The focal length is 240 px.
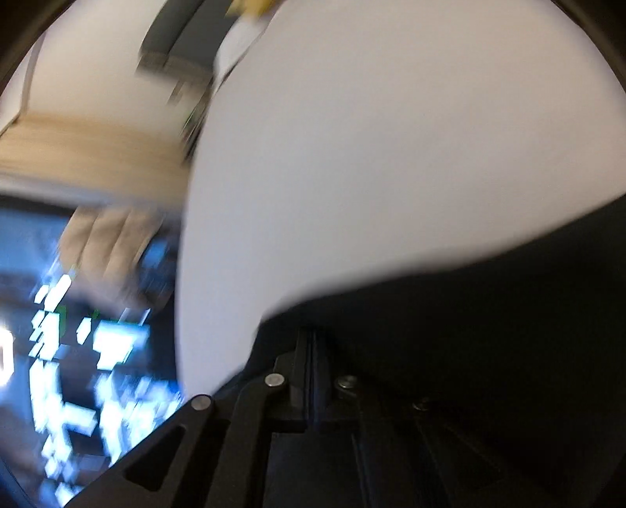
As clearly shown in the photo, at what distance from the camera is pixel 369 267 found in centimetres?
15.4

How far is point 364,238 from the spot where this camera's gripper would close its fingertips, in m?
0.076

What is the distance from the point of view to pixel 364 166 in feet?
0.554

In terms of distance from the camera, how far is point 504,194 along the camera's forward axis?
9.1cm

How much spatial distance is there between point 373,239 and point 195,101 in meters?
1.714

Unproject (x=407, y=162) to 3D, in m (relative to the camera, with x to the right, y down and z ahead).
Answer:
(0.065, -0.074, 0.141)

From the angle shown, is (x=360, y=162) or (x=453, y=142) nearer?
(x=453, y=142)

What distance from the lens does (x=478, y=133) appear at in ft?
0.331

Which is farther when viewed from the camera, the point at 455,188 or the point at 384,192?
the point at 384,192

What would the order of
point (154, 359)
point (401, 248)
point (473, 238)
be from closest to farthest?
point (473, 238), point (401, 248), point (154, 359)

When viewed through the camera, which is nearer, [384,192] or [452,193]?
[452,193]

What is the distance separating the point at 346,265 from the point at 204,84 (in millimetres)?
1629

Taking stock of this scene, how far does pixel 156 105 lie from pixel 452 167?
1.965 m

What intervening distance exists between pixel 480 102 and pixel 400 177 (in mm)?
85

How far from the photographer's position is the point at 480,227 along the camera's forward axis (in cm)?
10.2

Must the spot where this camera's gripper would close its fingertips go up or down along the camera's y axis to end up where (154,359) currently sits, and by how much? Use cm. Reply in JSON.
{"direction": "down", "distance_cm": 44.8}

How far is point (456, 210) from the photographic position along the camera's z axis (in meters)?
0.114

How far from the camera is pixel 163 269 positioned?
1.000 meters

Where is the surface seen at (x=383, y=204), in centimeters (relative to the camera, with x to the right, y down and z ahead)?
(4.9, -4.6, 15.3)

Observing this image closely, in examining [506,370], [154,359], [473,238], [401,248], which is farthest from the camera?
[154,359]

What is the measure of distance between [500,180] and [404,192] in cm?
6.5

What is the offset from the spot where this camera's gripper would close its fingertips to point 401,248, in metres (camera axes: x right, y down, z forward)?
(0.054, -0.051, 0.010)

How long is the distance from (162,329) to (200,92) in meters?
1.472

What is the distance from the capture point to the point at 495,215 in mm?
96

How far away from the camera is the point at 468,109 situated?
0.104 m

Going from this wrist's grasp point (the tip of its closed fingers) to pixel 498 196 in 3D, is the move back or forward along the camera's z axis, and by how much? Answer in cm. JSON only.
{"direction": "back", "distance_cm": 3.5}

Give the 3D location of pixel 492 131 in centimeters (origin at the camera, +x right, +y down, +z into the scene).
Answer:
(10.9, -8.5, 9.4)
